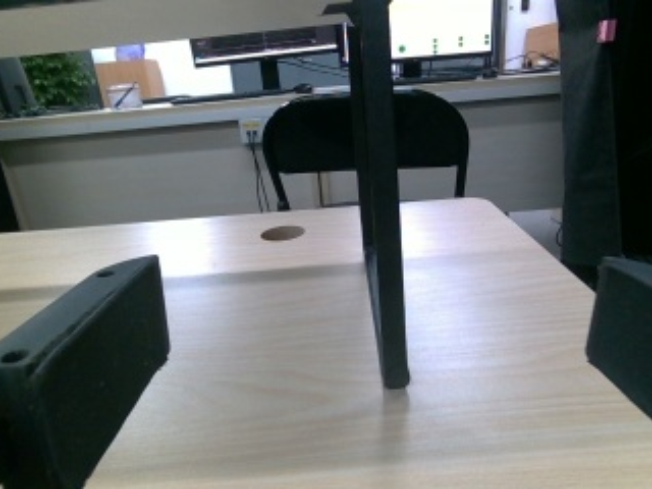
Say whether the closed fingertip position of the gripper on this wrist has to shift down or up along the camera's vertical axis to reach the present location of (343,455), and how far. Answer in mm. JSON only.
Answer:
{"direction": "down", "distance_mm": 92}

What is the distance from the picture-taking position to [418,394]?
0.24 metres

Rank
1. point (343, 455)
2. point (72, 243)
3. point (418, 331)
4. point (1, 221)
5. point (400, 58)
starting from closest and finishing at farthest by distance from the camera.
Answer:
point (343, 455)
point (418, 331)
point (72, 243)
point (1, 221)
point (400, 58)

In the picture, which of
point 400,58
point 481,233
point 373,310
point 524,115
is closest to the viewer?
point 373,310

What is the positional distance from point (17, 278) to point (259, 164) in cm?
117.8

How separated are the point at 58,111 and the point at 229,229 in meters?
1.61

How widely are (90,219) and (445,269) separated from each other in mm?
1616

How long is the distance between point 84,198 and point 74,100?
10.268 ft

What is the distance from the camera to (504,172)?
5.156 feet

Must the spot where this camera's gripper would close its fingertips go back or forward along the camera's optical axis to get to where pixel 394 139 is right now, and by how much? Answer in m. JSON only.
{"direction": "forward", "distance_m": 0.083}

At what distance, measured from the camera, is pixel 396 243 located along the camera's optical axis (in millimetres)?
210

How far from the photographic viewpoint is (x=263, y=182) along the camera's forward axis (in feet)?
5.25

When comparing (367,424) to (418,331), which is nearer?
(367,424)

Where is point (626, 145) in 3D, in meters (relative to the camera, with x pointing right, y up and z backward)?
(0.803, 0.264, -1.156)

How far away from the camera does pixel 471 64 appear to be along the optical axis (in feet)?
5.90

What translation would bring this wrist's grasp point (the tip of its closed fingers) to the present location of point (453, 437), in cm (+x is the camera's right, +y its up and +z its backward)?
(4.9, -8.5, -9.6)

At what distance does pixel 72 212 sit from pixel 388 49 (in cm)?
175.3

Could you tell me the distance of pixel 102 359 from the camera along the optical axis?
0.07 meters

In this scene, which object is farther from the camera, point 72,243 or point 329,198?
point 329,198

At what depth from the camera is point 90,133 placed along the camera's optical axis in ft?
5.09

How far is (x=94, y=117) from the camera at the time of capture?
1.52 meters

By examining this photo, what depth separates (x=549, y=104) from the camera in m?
1.49

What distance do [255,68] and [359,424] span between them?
14.951ft

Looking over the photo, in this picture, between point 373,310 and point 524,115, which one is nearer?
point 373,310

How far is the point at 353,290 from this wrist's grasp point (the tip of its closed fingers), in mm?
248

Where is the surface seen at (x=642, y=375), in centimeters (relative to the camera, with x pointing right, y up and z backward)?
(5.9, -2.4, -8.0)

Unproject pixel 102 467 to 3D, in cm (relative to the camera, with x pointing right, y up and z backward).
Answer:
(-10.6, -10.6, -21.2)
